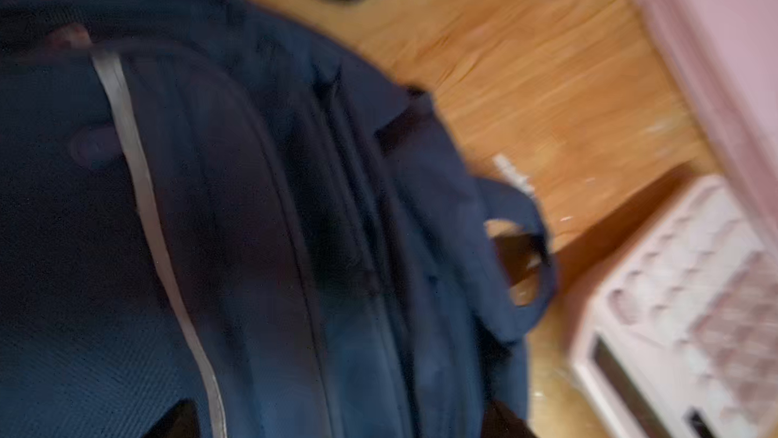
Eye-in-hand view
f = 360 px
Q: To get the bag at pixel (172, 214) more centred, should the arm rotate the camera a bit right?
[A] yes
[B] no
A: [B]
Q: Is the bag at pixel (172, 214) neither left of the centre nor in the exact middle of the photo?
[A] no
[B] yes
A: [A]
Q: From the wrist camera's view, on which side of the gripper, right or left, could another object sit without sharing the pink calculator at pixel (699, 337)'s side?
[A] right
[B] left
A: [B]
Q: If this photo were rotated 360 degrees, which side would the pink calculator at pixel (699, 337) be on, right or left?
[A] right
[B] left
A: [A]
